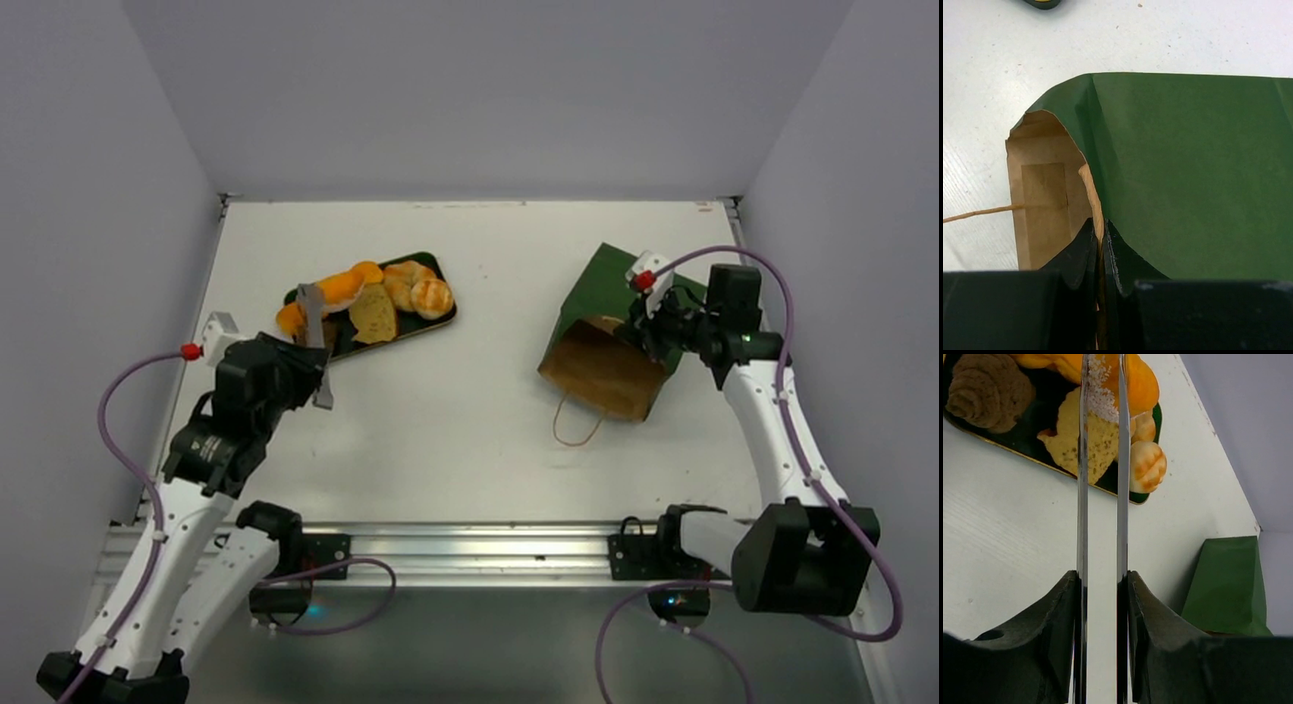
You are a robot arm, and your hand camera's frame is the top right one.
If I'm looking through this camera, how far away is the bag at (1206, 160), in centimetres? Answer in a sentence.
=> In camera coordinates, the bag at (1206, 160) has a depth of 21.2 centimetres.
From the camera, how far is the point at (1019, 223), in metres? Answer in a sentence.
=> From the lens, the point at (1019, 223) is about 0.269 metres away.
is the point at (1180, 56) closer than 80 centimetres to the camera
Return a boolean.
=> true
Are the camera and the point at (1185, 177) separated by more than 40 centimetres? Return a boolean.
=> false
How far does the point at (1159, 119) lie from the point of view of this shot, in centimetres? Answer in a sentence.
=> The point at (1159, 119) lies at roughly 20.4 centimetres from the camera.
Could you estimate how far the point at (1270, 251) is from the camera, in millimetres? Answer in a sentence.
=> From where the picture was taken, the point at (1270, 251) is about 218 millimetres away.
